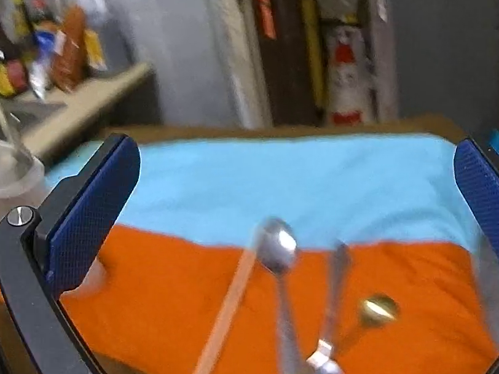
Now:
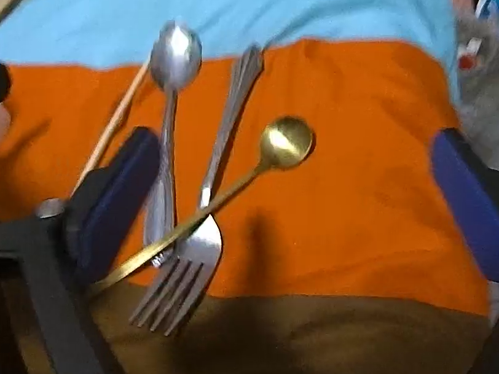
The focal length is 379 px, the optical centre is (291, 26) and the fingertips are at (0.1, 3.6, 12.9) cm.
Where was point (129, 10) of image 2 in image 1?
[221, 194]
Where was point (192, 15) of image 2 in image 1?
[285, 211]
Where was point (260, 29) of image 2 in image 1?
[347, 231]
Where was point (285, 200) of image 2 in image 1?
[383, 346]
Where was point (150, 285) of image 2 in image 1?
out of view
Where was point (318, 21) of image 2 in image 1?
[391, 228]
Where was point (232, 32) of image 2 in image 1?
[321, 231]
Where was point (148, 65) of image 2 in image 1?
[255, 251]
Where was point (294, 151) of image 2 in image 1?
[387, 314]
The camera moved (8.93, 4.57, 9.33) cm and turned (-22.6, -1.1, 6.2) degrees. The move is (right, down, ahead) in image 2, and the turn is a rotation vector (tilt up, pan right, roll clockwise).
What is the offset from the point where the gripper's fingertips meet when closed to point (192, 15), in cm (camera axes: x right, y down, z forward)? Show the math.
Match in image 1: (285, 211)
Lens distortion: noticeable, but triangulation still works here
Corrected for the turn = (285, 211) rotated by (22.6, 1.1, -6.2) degrees = (303, 48)
Shift in x = 303 - 192 = 111 px
Pixels from centre = 303 - 291 = 12 px
Depth = (focal length * move right - pixels from centre * move ahead) / shift = (379 * 8.93 - 12 * 9.33) / 111 = (3384.47 - 111.96) / 111 = 3272.51 / 111 = 29.5 cm
Right of the camera: about -7.9 cm
Down from the camera: about -0.9 cm
Offset = (right, down, depth) - fingertips = (-7.9, -0.9, 29.5) - (0.1, 3.6, 12.9) = (-8.0, -4.5, 16.6) cm
Would closing now pinch that exact spot? no
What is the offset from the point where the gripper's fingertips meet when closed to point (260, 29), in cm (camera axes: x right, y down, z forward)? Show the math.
Match in image 1: (347, 231)
Lens distortion: too large to triangulate
Depth by eye: about 25.5 cm
Right of the camera = (x - centre x) * depth / focal length = (260 - 291) * 25.5 / 379 = -2.1 cm
Down from the camera = (y - centre y) * depth / focal length = (29 - 26) * 25.5 / 379 = 0.2 cm
Offset = (right, down, depth) - fingertips = (-2.1, 0.2, 25.5) - (0.1, 3.6, 12.9) = (-2.2, -3.4, 12.6) cm
Would closing now pinch that exact spot? no
